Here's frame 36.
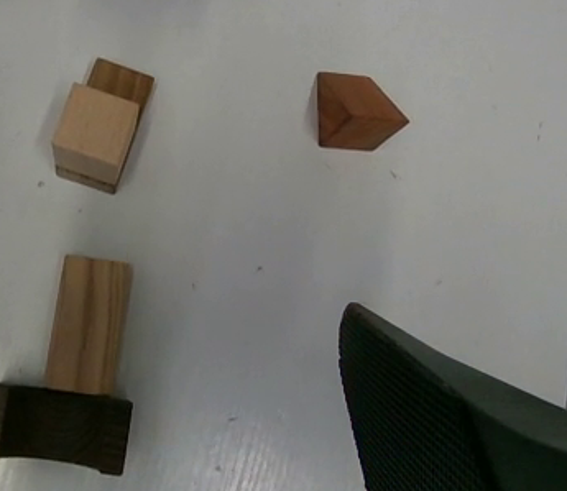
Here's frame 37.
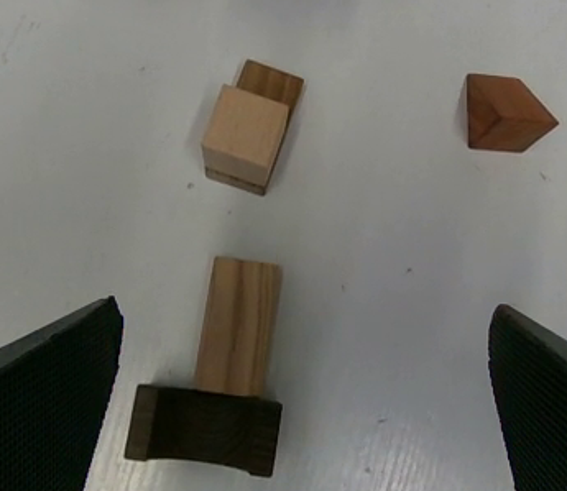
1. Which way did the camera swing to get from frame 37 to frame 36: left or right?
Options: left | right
right
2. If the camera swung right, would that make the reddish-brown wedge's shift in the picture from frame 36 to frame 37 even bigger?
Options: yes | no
no
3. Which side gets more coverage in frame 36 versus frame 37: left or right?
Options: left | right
right
